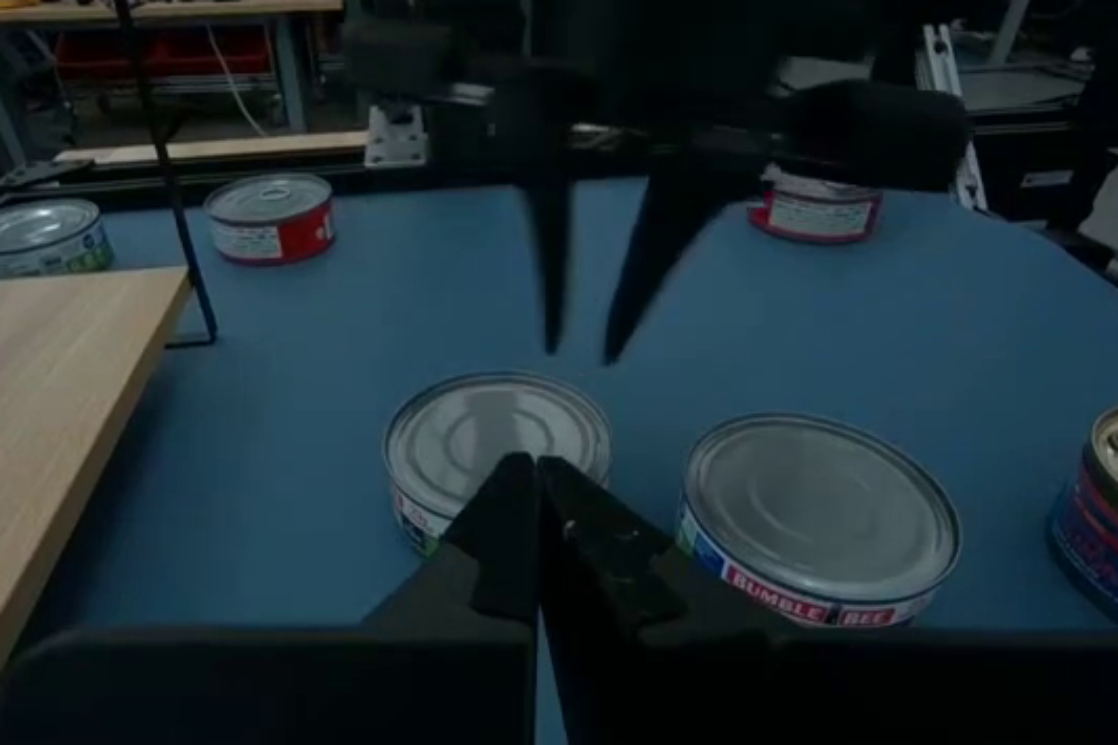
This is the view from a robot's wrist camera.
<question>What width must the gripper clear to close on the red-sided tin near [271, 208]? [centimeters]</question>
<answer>7.5 cm</answer>
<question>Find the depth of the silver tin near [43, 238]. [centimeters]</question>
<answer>41.5 cm</answer>
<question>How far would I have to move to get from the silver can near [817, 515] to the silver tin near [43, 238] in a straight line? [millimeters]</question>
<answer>447 mm</answer>
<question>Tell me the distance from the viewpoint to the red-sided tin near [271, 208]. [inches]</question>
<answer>17.5 in</answer>
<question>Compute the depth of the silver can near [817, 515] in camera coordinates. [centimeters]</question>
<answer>22.7 cm</answer>
